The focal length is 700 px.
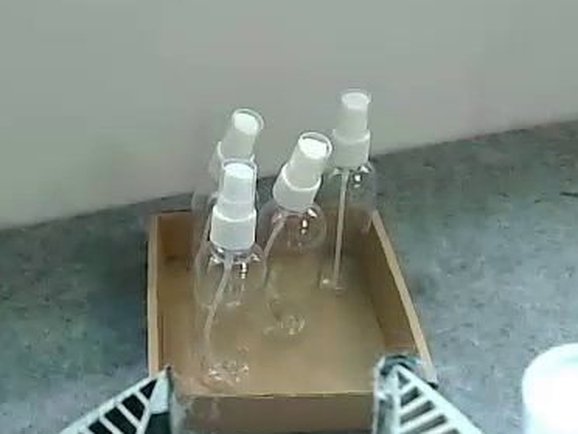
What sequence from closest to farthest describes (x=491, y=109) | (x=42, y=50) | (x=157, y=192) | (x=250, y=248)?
(x=250, y=248) → (x=42, y=50) → (x=157, y=192) → (x=491, y=109)

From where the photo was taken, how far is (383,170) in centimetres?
56.3

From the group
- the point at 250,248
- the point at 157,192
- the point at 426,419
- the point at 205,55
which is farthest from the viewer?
the point at 157,192

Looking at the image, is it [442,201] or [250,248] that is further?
[442,201]

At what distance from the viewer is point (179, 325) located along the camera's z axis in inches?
16.74

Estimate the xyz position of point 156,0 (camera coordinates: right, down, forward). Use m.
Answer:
(-0.085, -0.138, 0.457)

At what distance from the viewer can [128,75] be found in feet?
1.579

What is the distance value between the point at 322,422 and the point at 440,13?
328 millimetres

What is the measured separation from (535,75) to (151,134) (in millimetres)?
333

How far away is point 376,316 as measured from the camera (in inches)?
17.54

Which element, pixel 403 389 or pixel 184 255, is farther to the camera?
pixel 184 255

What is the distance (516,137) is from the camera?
607mm

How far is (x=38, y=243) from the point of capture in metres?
0.478

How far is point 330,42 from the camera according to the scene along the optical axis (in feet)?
1.743

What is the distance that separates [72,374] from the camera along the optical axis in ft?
1.295

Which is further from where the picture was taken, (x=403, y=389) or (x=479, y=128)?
(x=479, y=128)

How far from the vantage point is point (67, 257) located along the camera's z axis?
18.46 inches

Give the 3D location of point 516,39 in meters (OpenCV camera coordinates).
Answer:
(0.179, -0.139, 0.600)

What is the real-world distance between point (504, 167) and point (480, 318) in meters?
0.167

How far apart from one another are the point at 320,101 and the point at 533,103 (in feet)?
0.691

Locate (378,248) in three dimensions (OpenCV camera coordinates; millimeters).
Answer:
(58, 21, 467)

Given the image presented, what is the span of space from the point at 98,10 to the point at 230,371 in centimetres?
23.9

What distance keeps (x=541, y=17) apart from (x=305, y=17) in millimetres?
205
